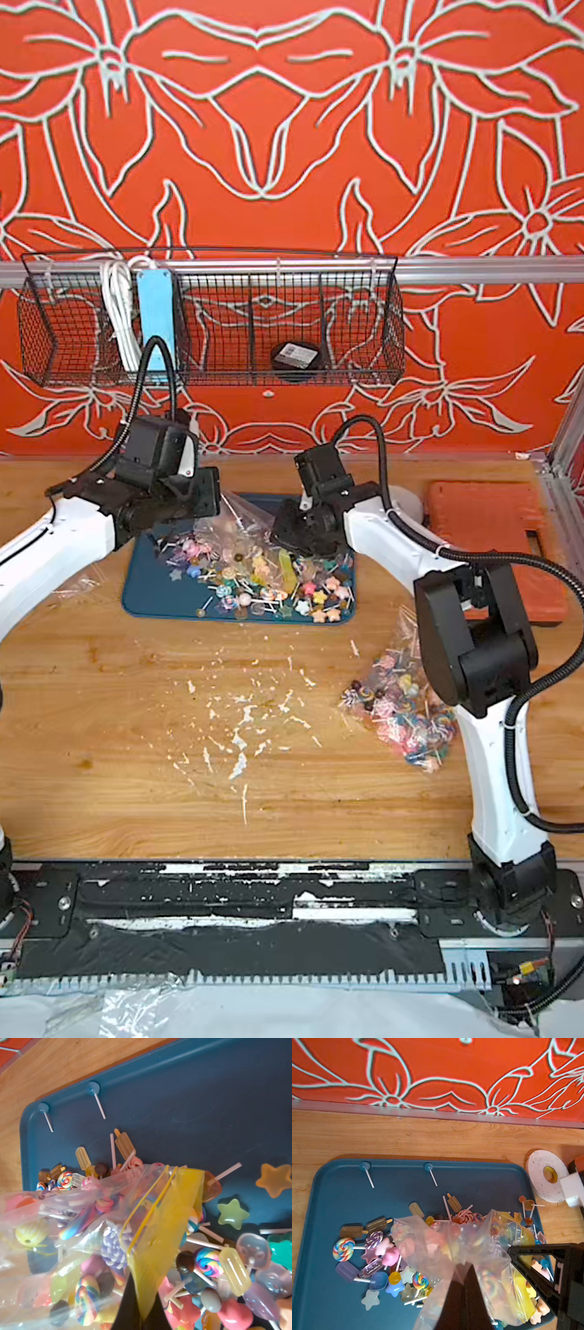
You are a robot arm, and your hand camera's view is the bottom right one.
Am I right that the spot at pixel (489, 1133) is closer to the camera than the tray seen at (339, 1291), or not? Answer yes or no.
no
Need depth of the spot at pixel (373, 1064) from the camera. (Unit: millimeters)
about 281 mm
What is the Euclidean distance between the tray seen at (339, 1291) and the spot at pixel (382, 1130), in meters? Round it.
about 0.24 m
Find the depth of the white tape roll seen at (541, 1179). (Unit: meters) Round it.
about 0.34 m
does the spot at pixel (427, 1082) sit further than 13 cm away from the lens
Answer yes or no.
yes
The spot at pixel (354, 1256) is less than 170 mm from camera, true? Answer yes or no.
no
